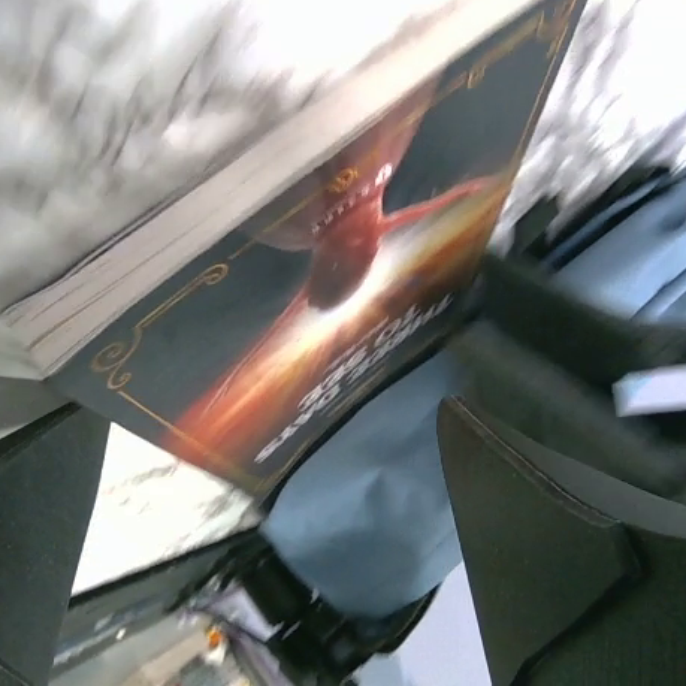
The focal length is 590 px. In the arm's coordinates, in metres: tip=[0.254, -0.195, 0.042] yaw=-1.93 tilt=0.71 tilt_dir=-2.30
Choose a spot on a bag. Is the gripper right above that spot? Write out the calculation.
Bag: pixel (390, 484)
Going straight down, the gripper lands at: (227, 355)
Gap right in the image ≈ 0.059 m
Gap up in the image ≈ -0.192 m
Image right, in the arm's axes = (cos(yaw), sin(yaw)) = (cos(-1.93), sin(-1.93)) = (-0.352, -0.936)
Image up, in the arm's axes = (-sin(yaw), cos(yaw)) = (0.936, -0.352)
Move = gap right × image right + gap up × image up = 0.059 × (-0.352, -0.936) + (-0.192) × (0.936, -0.352) = (-0.200, 0.012) m
New position = tip + move = (0.254, -0.195) + (-0.200, 0.012) = (0.054, -0.183) m
Distance to move = √((-0.200)² + 0.012²) = 0.200 m
Lined up (within 0.02 m)? 0.200 ≥ 0.02, so no
